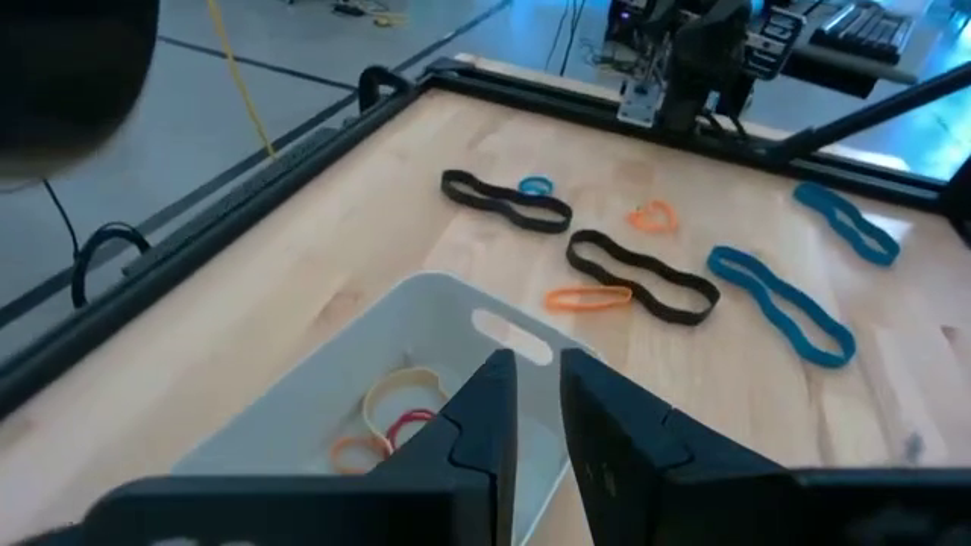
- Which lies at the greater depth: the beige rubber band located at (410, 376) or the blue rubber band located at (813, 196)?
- The blue rubber band.
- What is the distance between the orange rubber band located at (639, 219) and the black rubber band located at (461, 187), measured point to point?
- 195 millimetres.
